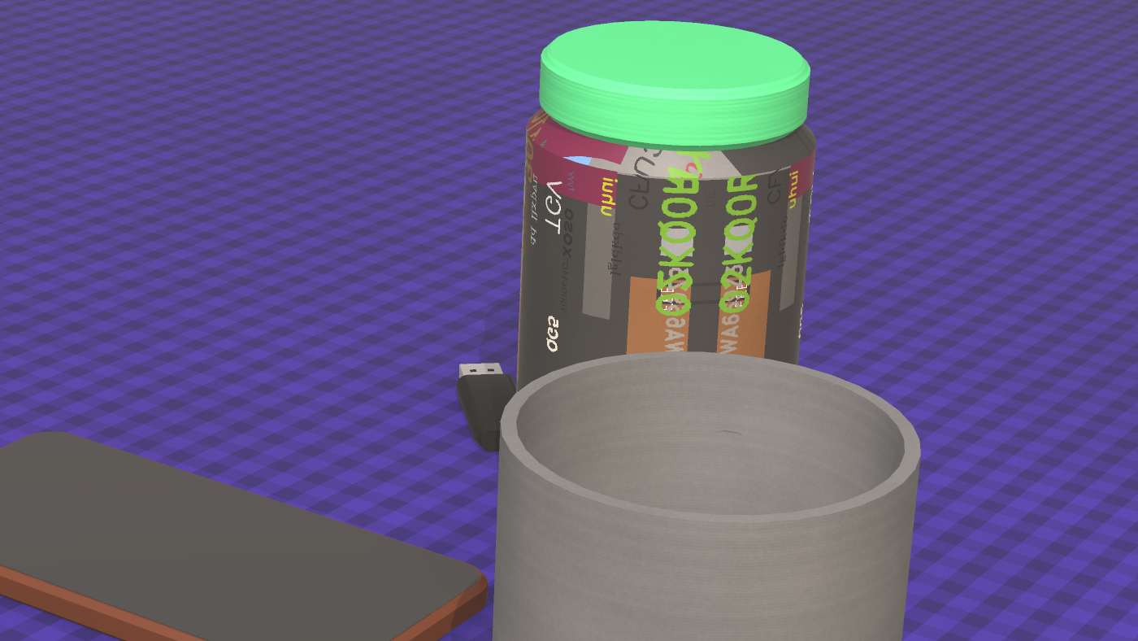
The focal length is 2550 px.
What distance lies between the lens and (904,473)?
0.47 m

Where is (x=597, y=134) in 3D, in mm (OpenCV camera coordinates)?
(7, -43, 597)

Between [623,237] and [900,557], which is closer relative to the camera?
[900,557]

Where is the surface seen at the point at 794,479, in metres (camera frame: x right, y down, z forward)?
(0.046, 0.033, 0.524)

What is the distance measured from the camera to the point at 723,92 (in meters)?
0.59

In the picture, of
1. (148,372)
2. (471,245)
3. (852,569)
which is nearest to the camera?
(852,569)

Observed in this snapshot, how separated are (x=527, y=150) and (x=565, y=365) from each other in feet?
0.17

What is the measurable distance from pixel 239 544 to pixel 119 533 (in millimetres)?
31

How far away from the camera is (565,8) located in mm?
1183

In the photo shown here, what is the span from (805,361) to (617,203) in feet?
0.68

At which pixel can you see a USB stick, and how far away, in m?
[484,400], 0.730 m

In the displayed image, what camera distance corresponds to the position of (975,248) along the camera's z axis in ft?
2.94

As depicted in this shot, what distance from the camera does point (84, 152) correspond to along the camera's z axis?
3.124ft

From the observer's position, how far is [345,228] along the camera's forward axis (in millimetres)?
885

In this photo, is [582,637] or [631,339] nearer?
[582,637]

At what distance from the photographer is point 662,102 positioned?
0.59 metres

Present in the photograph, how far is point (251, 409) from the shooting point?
0.74m
